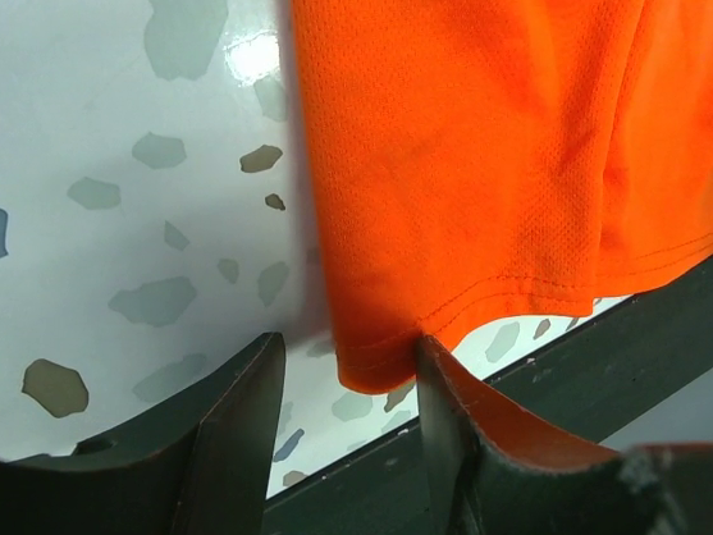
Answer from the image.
depth from camera for the surface at [499, 223]
A) 0.159 m B) 0.265 m
Answer: A
How far are the surface at [280, 356] and the surface at [449, 170] from each other?
A) 0.034 m B) 0.070 m C) 0.016 m D) 0.008 m
Answer: B
farther from camera: the surface at [228, 252] or the surface at [462, 219]?
A) the surface at [228, 252] B) the surface at [462, 219]
Answer: B
How far is it from the surface at [462, 219] over to the surface at [228, 252]?
A) 0.069 m B) 0.047 m
Answer: A
Depth-wise, which is further back, the surface at [449, 170] or the surface at [466, 27]?
A) the surface at [449, 170] B) the surface at [466, 27]
Answer: A
Please give distance of the surface at [301, 227] from the surface at [499, 223].
A) 0.150 m B) 0.099 m C) 0.065 m D) 0.228 m
Answer: C
